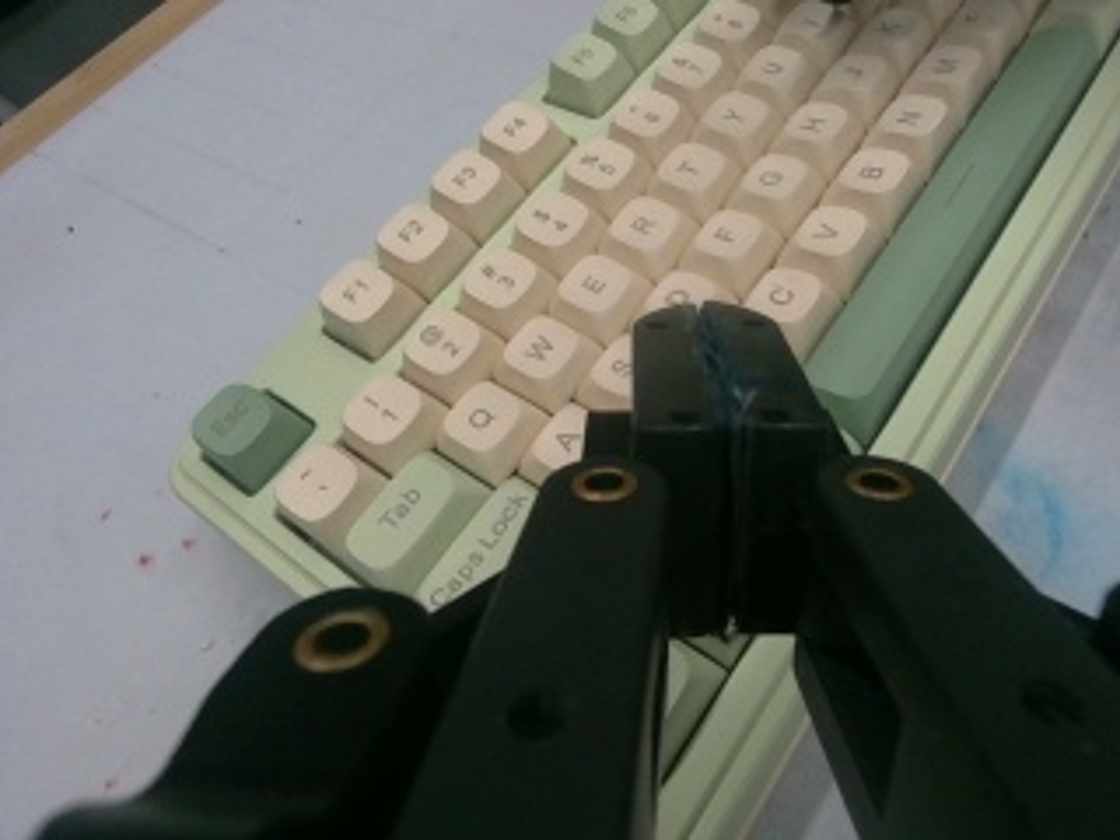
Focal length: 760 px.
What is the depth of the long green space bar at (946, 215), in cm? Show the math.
Actual size ≈ 1.8 cm
Edges: (918, 196), (988, 243)
Apparent size = √((988 − 918)² + (243 − 196)²) = 84 px
Distance = focal length × actual size ÷ apparent size = 760 × 1.8 ÷ 84 = 16.3 cm
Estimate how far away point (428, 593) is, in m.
0.133
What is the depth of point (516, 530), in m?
0.137
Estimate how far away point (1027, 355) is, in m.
0.165
